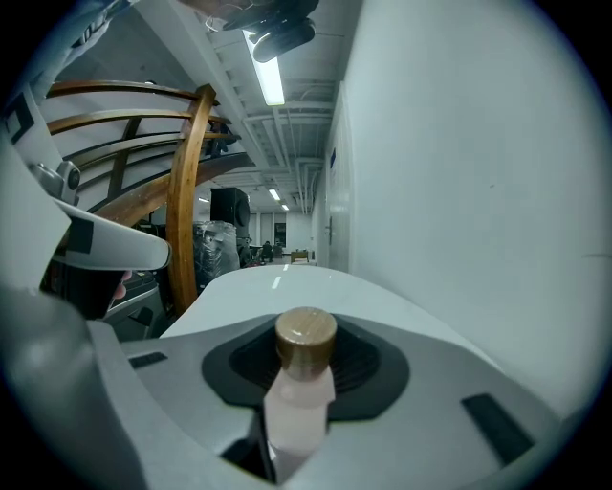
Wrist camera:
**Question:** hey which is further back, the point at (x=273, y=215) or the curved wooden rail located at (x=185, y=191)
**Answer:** point at (x=273, y=215)

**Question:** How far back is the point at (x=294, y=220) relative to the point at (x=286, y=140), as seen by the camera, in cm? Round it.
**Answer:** 116

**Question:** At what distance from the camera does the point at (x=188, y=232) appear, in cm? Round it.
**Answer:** 80

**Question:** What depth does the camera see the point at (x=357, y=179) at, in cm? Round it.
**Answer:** 62

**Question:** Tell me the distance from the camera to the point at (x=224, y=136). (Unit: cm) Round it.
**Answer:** 117

